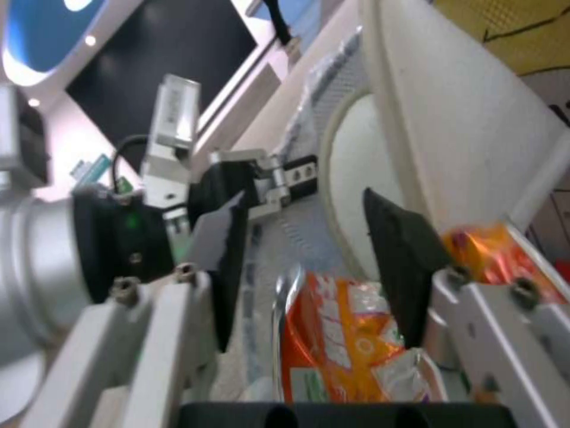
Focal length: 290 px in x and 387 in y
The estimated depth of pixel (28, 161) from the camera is 6.8 in.
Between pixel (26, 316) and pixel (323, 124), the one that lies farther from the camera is pixel (323, 124).
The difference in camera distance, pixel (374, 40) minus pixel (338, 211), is -2.7 in.
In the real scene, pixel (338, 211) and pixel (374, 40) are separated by 3.8 in, point to point.
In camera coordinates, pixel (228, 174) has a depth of 7.2 in.
